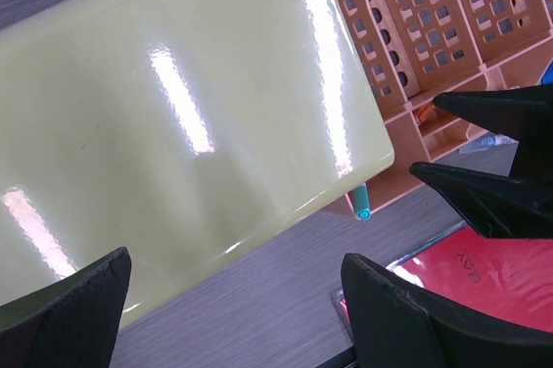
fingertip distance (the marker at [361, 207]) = 7.6 inches
